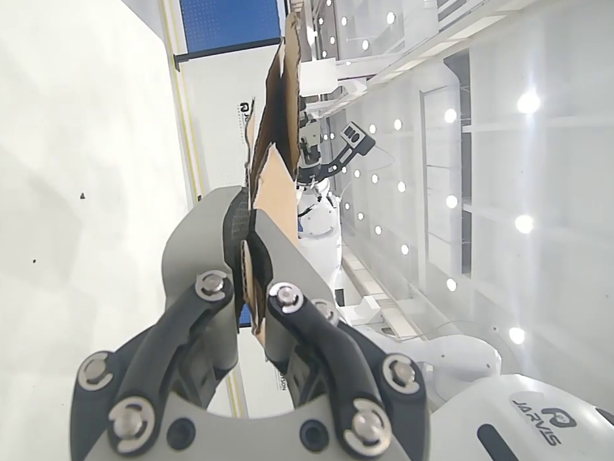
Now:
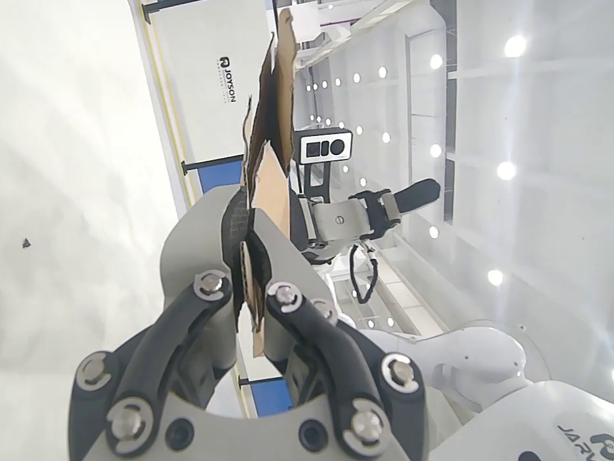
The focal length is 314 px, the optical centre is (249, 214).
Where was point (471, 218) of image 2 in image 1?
[490, 272]
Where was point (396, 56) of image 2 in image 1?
[411, 110]
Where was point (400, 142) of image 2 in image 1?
[416, 191]
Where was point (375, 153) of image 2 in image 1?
[391, 202]
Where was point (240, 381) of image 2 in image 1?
hidden
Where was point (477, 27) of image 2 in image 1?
[489, 83]
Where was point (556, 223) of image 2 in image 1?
[576, 277]
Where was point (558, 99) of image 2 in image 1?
[571, 152]
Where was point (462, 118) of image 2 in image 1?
[477, 169]
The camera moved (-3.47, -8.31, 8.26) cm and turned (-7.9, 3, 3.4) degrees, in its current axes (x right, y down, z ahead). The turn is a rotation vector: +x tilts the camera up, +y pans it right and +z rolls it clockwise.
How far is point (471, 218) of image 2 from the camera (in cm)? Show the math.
In image 1: (490, 272)
Lens distortion: too large to triangulate
Depth ≈ 462.2 cm
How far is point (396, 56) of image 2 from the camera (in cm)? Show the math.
In image 1: (411, 110)
Lens distortion: small
Without the rotation = (411, 110) rotated by (7.9, -3, -3.4) degrees = (392, 53)
Shift in x = 392 − 396 = -4 px, too small to triangulate
Depth ≈ 545.6 cm
